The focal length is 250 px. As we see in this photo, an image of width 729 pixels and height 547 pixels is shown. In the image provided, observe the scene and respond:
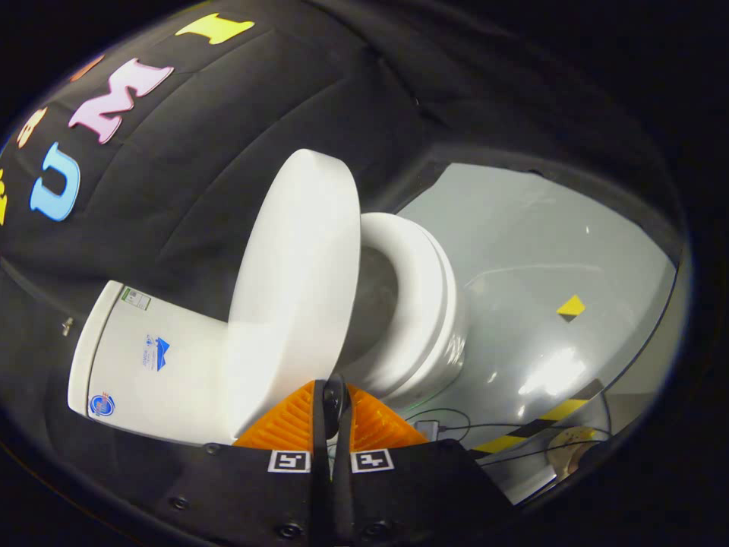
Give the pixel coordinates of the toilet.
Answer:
(401,304)

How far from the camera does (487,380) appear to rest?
0.389 metres

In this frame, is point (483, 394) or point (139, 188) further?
point (139, 188)

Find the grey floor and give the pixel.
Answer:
(545,319)

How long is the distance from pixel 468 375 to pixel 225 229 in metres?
0.818

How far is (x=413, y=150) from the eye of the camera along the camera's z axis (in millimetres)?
801

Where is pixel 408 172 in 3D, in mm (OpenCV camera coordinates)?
(173, -429, 853)

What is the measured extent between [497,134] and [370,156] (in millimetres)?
450

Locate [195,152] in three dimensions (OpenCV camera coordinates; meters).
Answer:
(-0.454, -0.403, 0.498)

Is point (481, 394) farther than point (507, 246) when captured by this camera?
No

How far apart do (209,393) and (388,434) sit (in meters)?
0.430

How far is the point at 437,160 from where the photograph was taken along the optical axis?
851 mm

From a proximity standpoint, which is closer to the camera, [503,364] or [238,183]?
[503,364]

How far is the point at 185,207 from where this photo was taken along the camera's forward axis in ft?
1.941

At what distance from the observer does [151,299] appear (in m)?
0.383

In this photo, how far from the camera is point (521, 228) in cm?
50.4

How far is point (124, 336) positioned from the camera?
0.889 ft

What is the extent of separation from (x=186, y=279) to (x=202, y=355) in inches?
20.34

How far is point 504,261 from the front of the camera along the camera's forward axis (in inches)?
19.60
